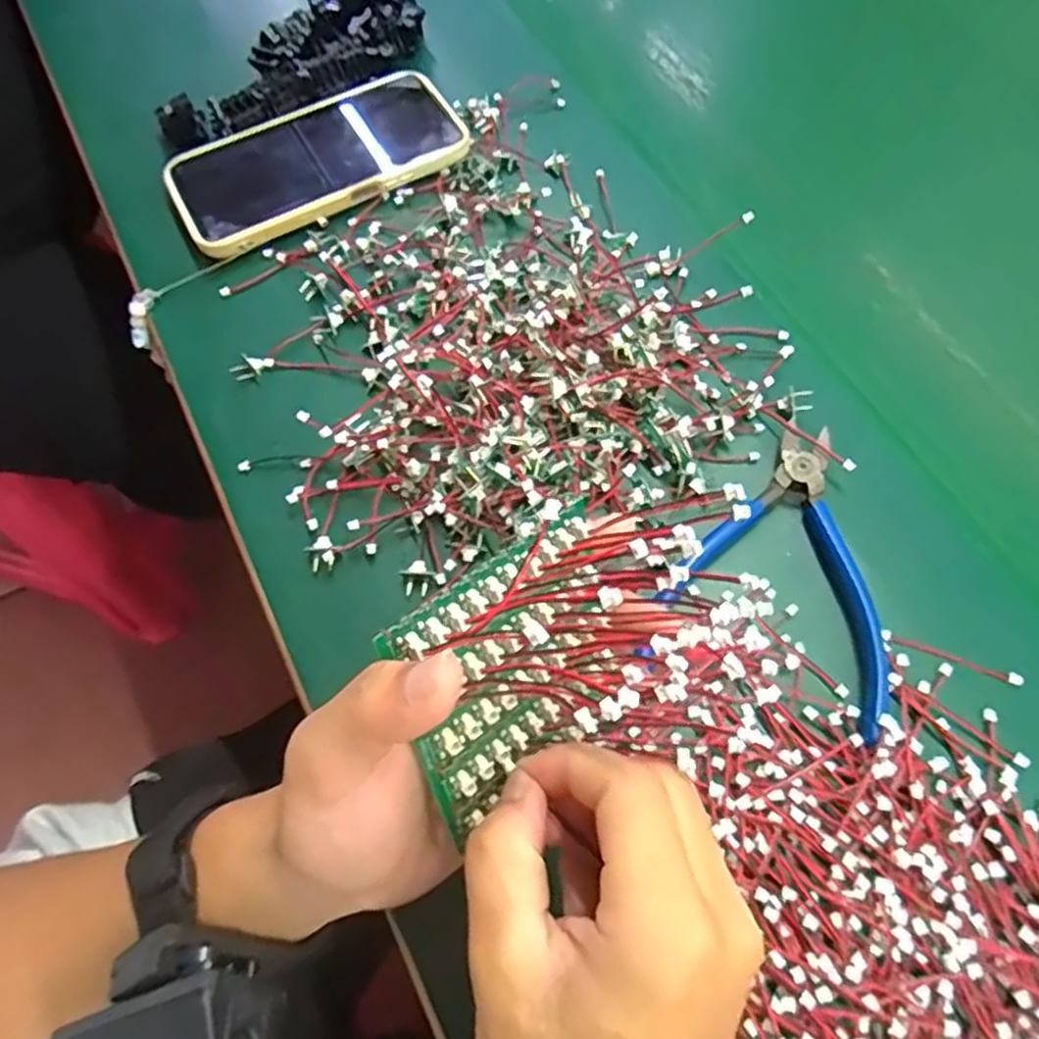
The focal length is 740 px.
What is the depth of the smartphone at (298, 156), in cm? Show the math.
Edges: (179, 218), (448, 103)
True span across the view: about 16.9 cm
Span in pixels = sqrt((448 - 179)^2 + (218 - 103)^2) = 293 px
Distance from the camera = focal length * true span / span in pixels = 740 * 16.9 / 293 = 42.7 cm
